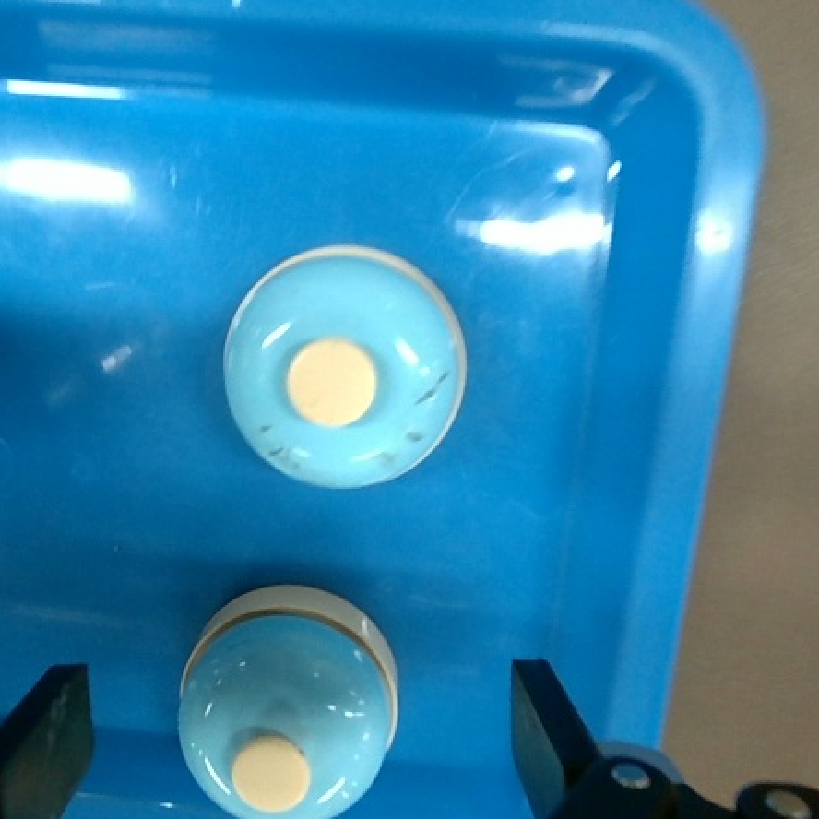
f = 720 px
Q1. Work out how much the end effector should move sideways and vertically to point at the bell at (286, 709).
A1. 0.005 m left, 0.018 m down

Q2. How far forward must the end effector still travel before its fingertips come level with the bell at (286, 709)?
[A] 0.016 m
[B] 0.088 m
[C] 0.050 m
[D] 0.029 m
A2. [A] 0.016 m

